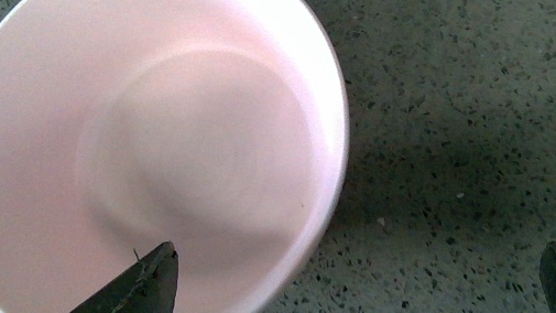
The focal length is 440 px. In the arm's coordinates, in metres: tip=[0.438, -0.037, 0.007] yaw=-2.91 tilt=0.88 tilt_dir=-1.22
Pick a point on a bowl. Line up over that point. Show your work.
Bowl: at (157, 96)
Spot straight below the gripper: (365, 273)
Error right in the image ≈ -0.078 m
Error up in the image ≈ 0.065 m
Image right, in the arm's axes = (cos(yaw), sin(yaw)) = (cos(-2.91), sin(-2.91)) = (-0.973, -0.230)
Image up, in the arm's axes = (-sin(yaw), cos(yaw)) = (0.230, -0.973)
Move = error right * image right + error up * image up = -0.078 * (-0.973, -0.230) + 0.065 * (0.230, -0.973) = (0.091, -0.045) m
New position = tip + move = (0.438, -0.037) + (0.091, -0.045) = (0.529, -0.082) m
Length of the move = sqrt(0.091^2 + (-0.045)^2) = 0.102 m
Already lined up (within 0.02 m)? 0.102 >= 0.02, so no
